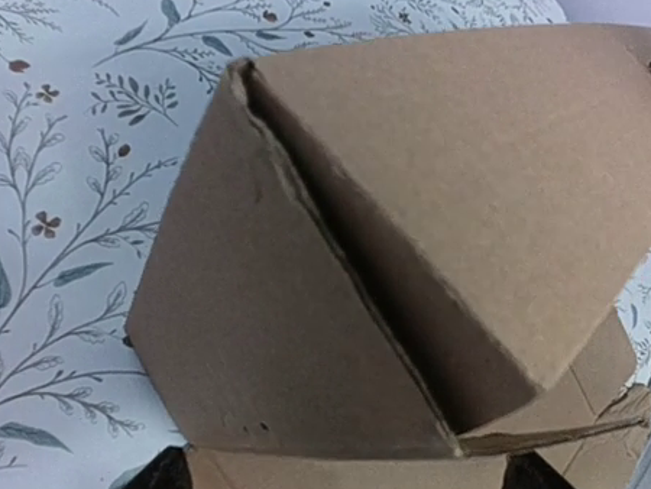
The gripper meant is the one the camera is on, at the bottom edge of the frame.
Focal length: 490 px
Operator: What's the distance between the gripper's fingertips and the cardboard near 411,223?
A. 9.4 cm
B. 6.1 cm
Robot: B
